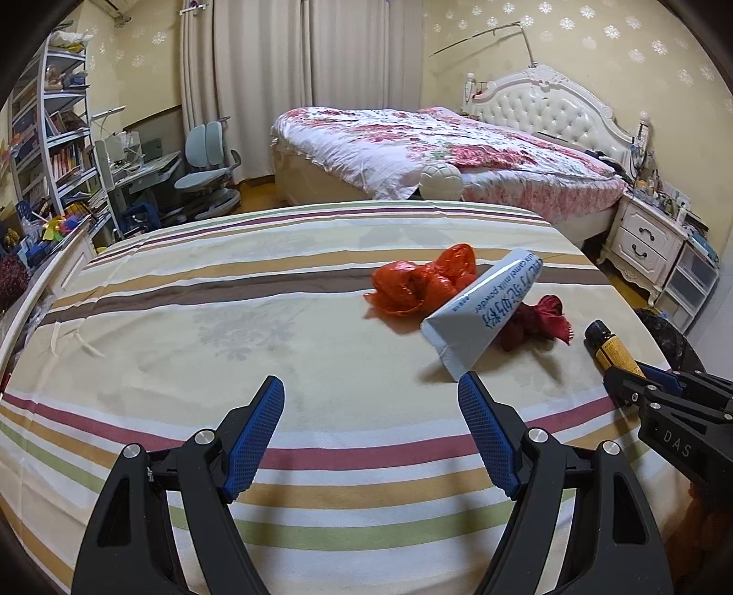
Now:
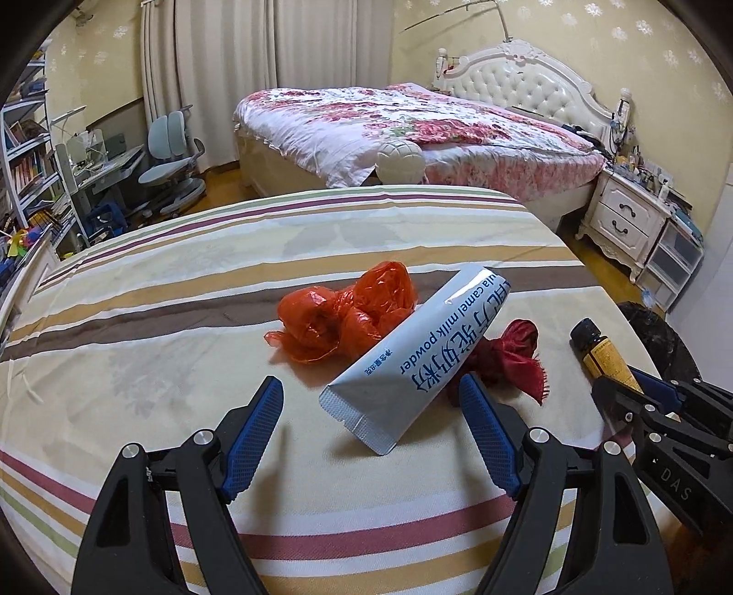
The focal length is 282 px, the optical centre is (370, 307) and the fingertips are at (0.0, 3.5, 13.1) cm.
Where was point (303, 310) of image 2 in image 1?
[399, 274]
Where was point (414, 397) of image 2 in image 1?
[482, 333]
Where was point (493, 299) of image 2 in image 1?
[532, 269]
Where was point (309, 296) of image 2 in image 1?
[403, 265]
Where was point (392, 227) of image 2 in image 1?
[445, 232]
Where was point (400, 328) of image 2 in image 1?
[472, 284]
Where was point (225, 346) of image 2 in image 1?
[321, 306]
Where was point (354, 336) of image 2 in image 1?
[438, 293]
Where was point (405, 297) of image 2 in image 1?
[473, 268]
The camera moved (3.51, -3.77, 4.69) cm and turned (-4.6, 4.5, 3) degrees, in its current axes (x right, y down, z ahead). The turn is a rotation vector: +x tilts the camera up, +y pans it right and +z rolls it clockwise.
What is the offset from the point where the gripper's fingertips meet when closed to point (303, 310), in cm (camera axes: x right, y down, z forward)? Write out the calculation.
In image 1: (399, 274)
Lens distortion: small
Corrected for the turn = (399, 274) rotated by (4.6, -4.5, -3) degrees = (375, 250)
Parallax in x = 375 - 303 = 72 px
Pixels from centre = 375 - 370 = 5 px
Depth = (focal length × move right - pixels from centre × move ahead) / parallax = (282 × 3.51 - 5 × 4.69) / 72 = (989.82 - 23.45) / 72 = 966.37 / 72 = 13.4 cm
Right of the camera = (x - centre x) × depth / focal length = (303 - 370) × 13.4 / 282 = -3.2 cm
Down from the camera = (y - centre y) × depth / focal length = (310 - 307) × 13.4 / 282 = 0.1 cm
From the fingertips = (right, down, depth) - fingertips = (-3.2, 0.1, 13.4) - (0.0, 3.5, 13.1) = (-3.2, -3.4, 0.3) cm
Would the fingertips close on that exact spot? no
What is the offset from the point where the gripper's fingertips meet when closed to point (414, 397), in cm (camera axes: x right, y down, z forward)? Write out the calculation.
In image 1: (482, 333)
Lens distortion: small
Corrected for the turn = (482, 333) rotated by (4.6, -4.5, -3) degrees = (457, 305)
Parallax in y = 305 - 397 = -92 px
Pixels from centre = 305 - 307 = -2 px
Depth = (focal length × move down - pixels from centre × move ahead) / parallax = (282 × (-3.77) - (-2) × 4.69) / (-92) = (-1063.14 - (-9.38)) / (-92) = -1053.76 / (-92) = 11.5 cm
Right of the camera ≈ 1.9 cm
Down from the camera ≈ 3.8 cm
From the fingertips = (right, down, depth) - fingertips = (1.9, 3.8, 11.5) - (0.0, 3.5, 13.1) = (1.9, 0.3, -1.6) cm
Would the fingertips close on that exact spot? yes
